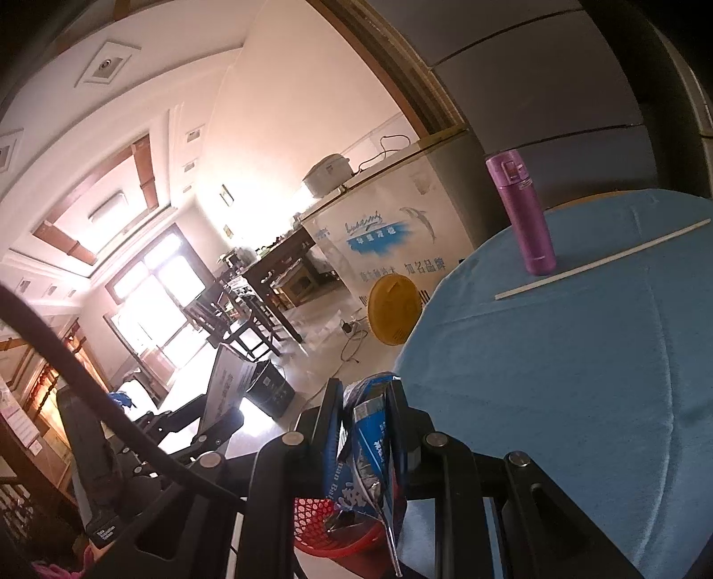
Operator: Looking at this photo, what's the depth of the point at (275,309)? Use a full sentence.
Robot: The z-distance from the camera to the point at (275,309) is 2260 mm.
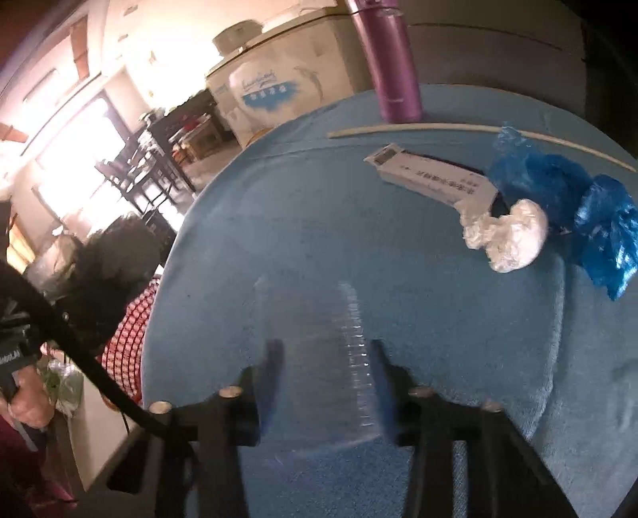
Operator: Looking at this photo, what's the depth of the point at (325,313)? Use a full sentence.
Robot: The z-distance from the camera to the point at (325,313) is 153 mm.
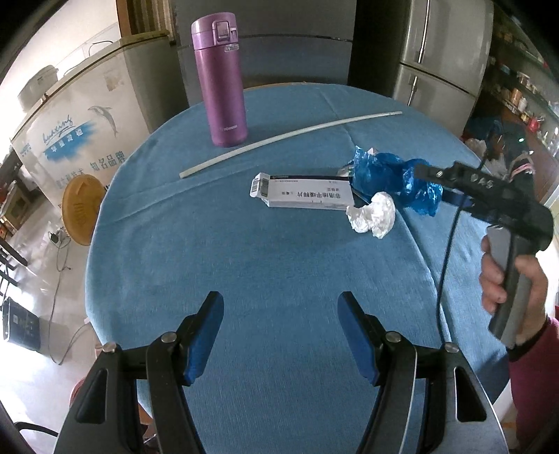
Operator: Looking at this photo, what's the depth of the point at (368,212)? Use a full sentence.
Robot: The z-distance from the camera to the point at (368,212) is 218 mm.
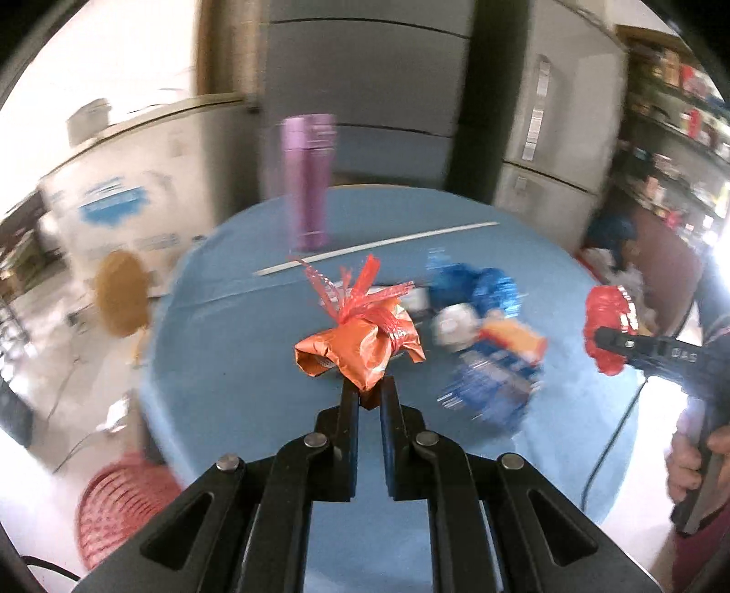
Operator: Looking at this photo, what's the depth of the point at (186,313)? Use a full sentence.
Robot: The z-distance from the camera to the point at (186,313) is 321 mm.
